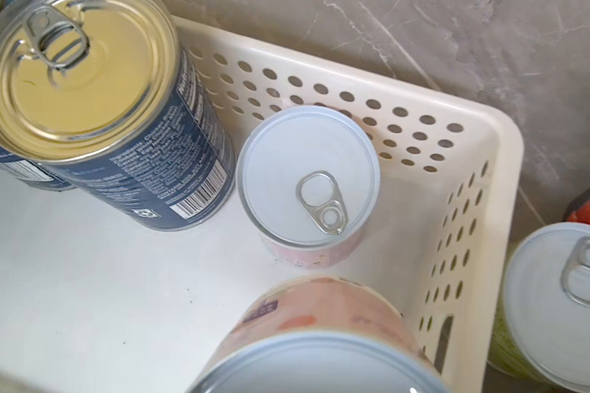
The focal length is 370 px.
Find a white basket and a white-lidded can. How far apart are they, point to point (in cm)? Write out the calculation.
White basket: at (76, 302), depth: about 23.8 cm
White-lidded can: at (309, 165), depth: about 19.7 cm
Gap across the image: about 17.0 cm
Depth gap = 23.8 - 19.7 = 4.1 cm
Straight-line distance = sqrt(gap across the image^2 + depth gap^2) = sqrt(17.0^2 + 4.1^2) = 17.5 cm
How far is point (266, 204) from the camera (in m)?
0.19
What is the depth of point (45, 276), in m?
0.24
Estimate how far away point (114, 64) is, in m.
0.16
